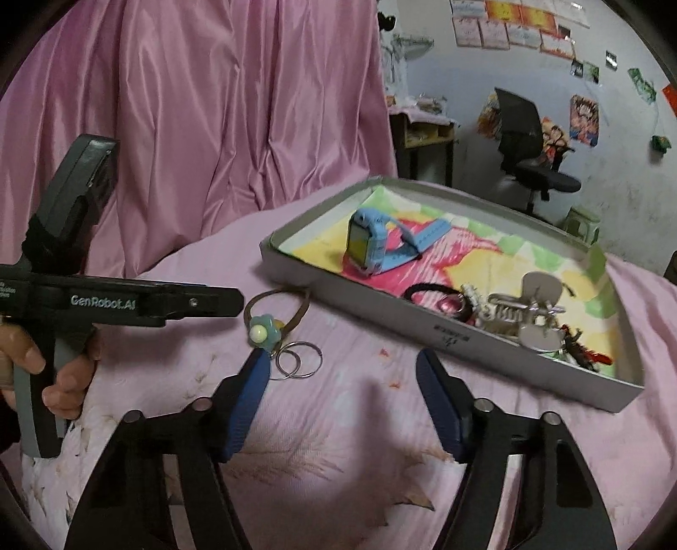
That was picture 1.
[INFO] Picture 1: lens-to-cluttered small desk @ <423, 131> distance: 44.6 inches
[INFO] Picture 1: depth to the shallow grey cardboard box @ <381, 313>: 6.7 inches
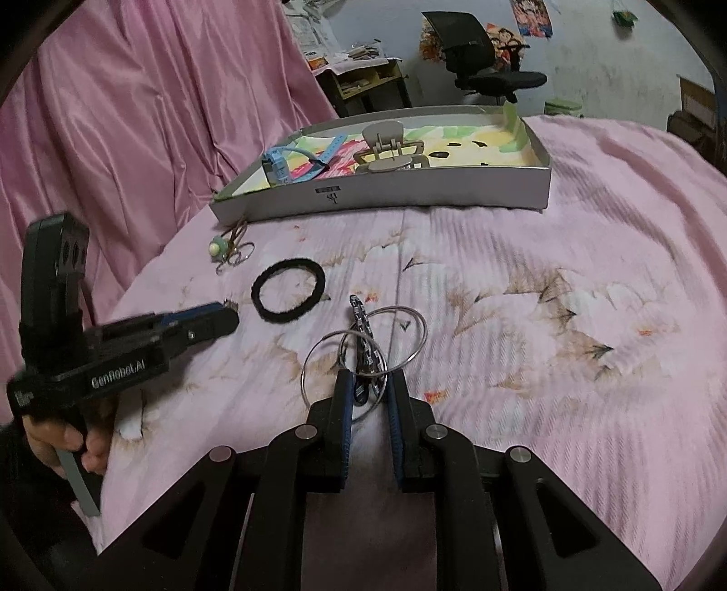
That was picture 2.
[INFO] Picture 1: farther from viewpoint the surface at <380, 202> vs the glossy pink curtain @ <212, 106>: the glossy pink curtain @ <212, 106>
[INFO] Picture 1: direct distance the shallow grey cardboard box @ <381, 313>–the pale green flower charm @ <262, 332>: 3.1 inches
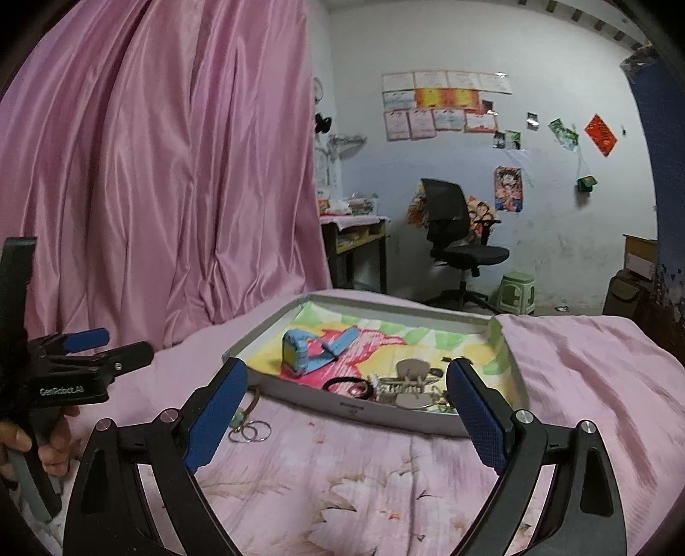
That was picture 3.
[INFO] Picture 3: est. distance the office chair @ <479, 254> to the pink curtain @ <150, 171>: 64.2 inches
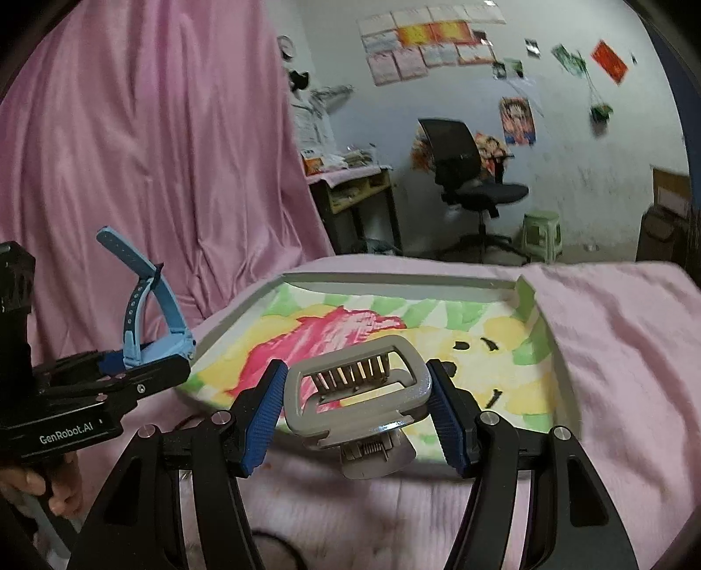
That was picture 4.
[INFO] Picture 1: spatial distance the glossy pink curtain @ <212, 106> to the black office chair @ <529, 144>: 63.6 inches
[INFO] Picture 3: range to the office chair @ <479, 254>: 56.9 inches
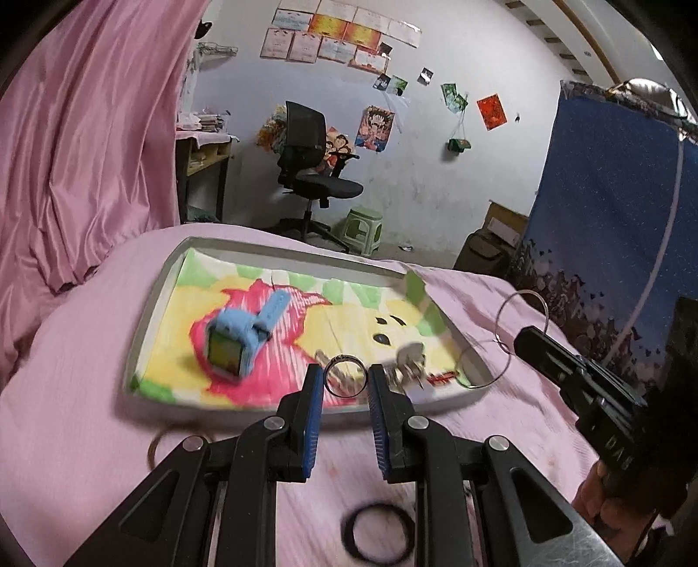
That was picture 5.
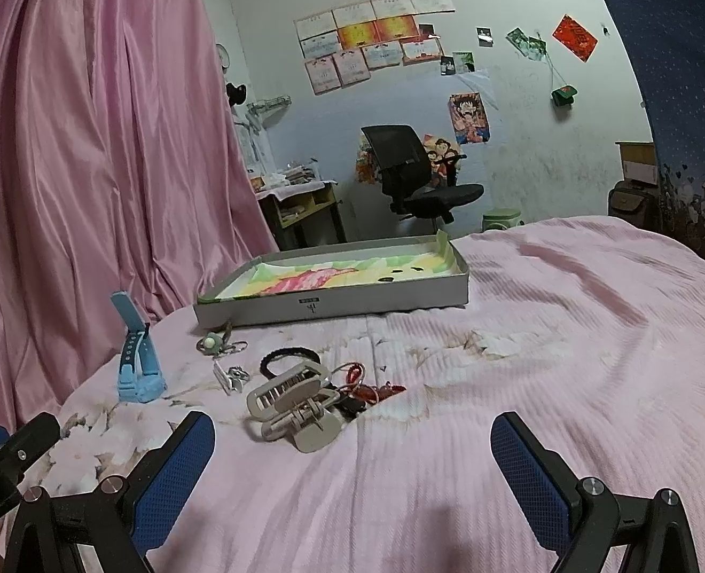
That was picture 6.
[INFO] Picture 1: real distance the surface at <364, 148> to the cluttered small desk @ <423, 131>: 21.0 inches
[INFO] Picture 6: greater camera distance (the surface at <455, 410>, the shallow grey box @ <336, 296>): the shallow grey box @ <336, 296>
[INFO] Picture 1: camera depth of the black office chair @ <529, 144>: 42.2 inches
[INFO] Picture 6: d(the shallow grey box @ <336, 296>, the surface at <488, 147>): 82.8 inches
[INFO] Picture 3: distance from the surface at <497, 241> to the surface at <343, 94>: 72.7 inches
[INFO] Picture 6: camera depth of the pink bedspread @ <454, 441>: 6.0 inches
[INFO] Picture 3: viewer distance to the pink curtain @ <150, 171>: 18.9 inches
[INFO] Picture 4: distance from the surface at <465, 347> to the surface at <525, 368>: 2.6 inches
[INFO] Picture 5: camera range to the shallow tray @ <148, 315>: 7.2 inches
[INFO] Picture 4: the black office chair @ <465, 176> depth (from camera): 56.0 inches
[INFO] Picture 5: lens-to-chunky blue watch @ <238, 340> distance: 6.8 inches
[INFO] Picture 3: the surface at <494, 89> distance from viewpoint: 56.7 inches
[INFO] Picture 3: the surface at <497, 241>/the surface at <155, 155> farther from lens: the surface at <497, 241>
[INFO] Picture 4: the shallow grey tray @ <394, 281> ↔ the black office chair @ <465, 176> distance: 56.0 inches
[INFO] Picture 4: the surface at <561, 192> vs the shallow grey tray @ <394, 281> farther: the surface at <561, 192>
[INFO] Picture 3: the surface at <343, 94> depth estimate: 74.9 inches
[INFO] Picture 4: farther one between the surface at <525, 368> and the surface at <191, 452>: the surface at <525, 368>
